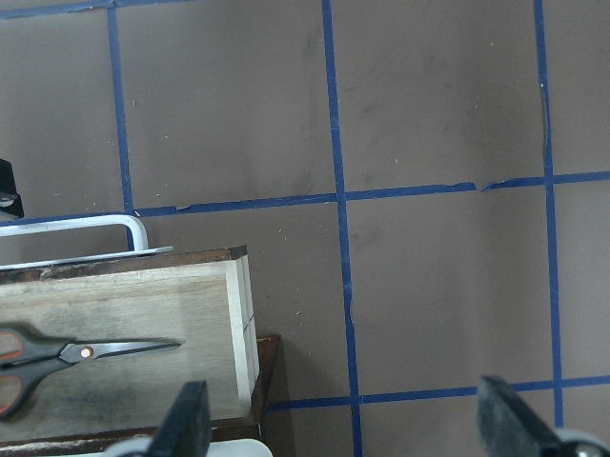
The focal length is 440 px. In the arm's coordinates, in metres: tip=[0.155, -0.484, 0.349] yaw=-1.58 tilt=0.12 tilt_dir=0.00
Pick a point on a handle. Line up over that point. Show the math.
Handle: pixel (111, 219)
Where the gripper would land: (320, 283)
Error right in the image ≈ -0.237 m
Error up in the image ≈ 0.078 m
Image right, in the arm's axes = (cos(yaw), sin(yaw)) = (cos(-1.58), sin(-1.58)) = (-0.009, -1.000)
Image up, in the arm's axes = (-sin(yaw), cos(yaw)) = (1.000, -0.009)
Move = error right * image right + error up * image up = -0.237 * (-0.009, -1.000) + 0.078 * (1.000, -0.009) = (0.080, 0.236) m
New position = tip + move = (0.155, -0.484) + (0.080, 0.236) = (0.235, -0.248) m
Distance to move = sqrt(0.080^2 + 0.236^2) = 0.249 m
Lined up already (within 0.02 m)? 0.249 >= 0.02, so no
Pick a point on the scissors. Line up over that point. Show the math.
Scissors: pixel (30, 356)
Where the gripper would land: (320, 283)
Error right in the image ≈ -0.234 m
Error up in the image ≈ -0.037 m
Image right, in the arm's axes = (cos(yaw), sin(yaw)) = (cos(-1.58), sin(-1.58)) = (-0.009, -1.000)
Image up, in the arm's axes = (-sin(yaw), cos(yaw)) = (1.000, -0.009)
Move = error right * image right + error up * image up = -0.234 * (-0.009, -1.000) + (-0.037) * (1.000, -0.009) = (-0.035, 0.234) m
New position = tip + move = (0.155, -0.484) + (-0.035, 0.234) = (0.120, -0.250) m
Distance to move = sqrt((-0.035)^2 + 0.234^2) = 0.237 m
Lined up already (within 0.02 m)? 0.237 >= 0.02, so no
